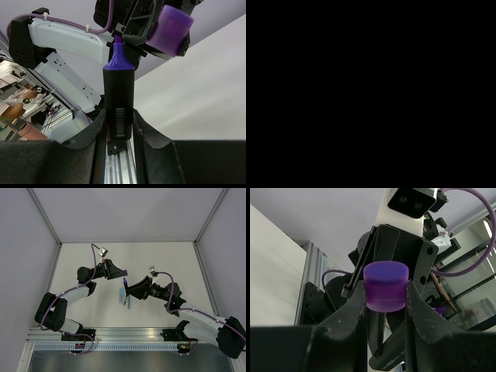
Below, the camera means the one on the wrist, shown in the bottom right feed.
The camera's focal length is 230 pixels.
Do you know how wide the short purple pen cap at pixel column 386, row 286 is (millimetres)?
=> Roughly 22 mm.
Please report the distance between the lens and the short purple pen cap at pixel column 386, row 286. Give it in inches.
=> 4.8 in from the camera.
